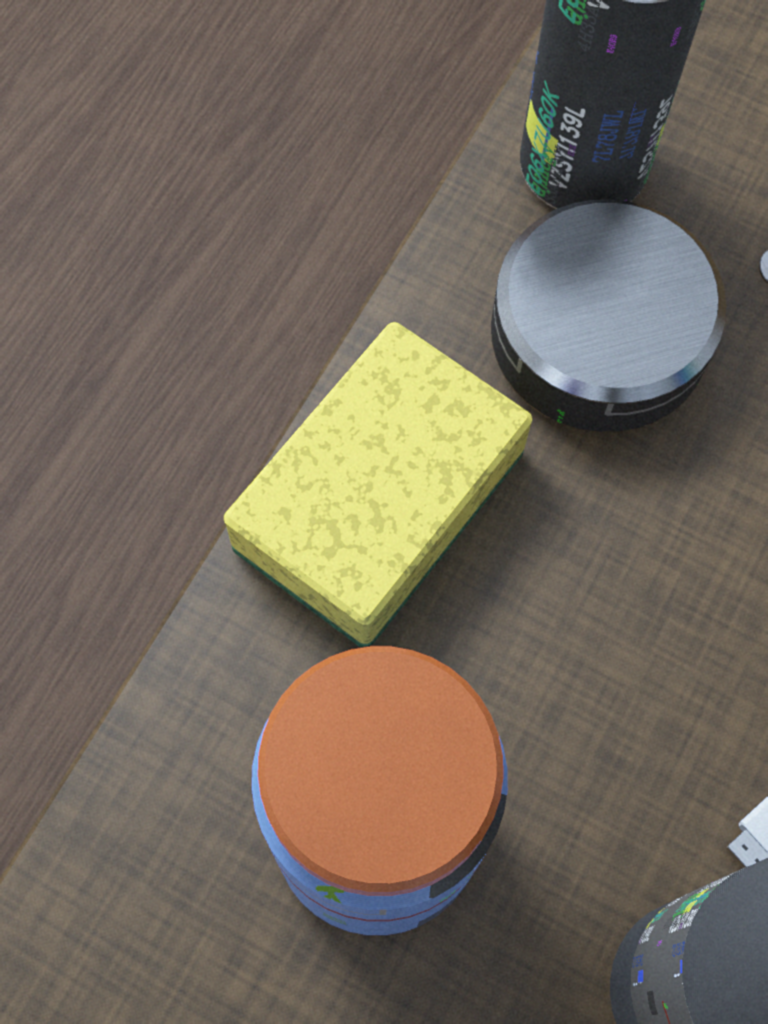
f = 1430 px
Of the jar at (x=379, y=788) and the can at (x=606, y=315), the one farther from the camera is the can.
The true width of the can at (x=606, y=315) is 8.3 cm.
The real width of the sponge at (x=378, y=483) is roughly 6.8 cm.
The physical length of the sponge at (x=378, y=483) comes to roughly 10.2 cm.
